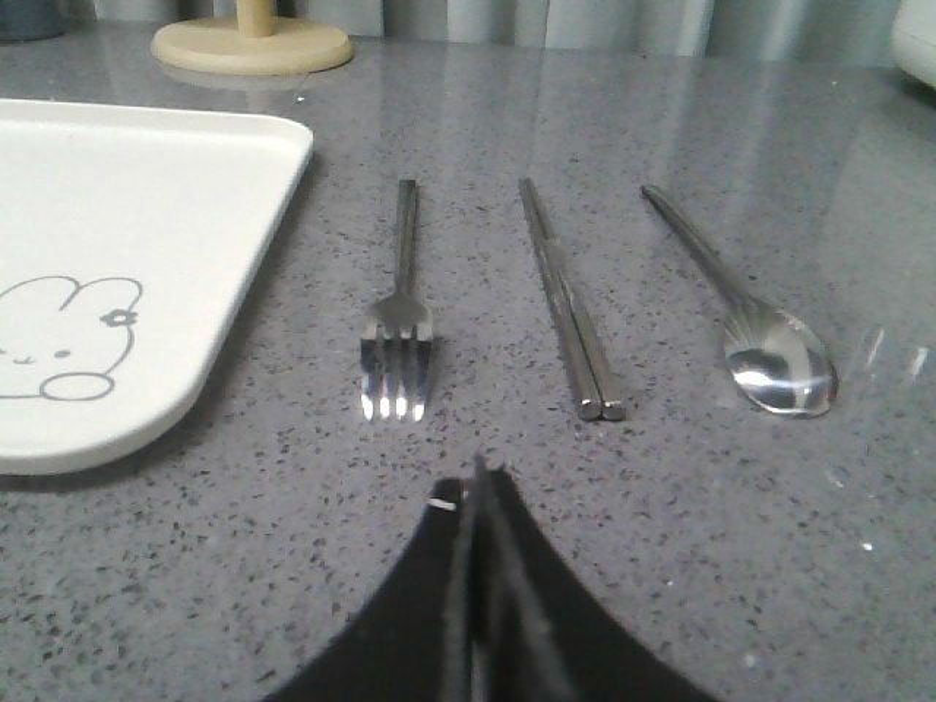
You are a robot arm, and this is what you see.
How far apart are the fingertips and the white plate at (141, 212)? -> approx. 260 mm
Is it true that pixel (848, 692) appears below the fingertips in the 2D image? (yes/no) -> yes
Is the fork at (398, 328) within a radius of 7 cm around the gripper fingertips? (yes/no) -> no
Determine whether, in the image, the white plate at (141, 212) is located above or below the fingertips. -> above
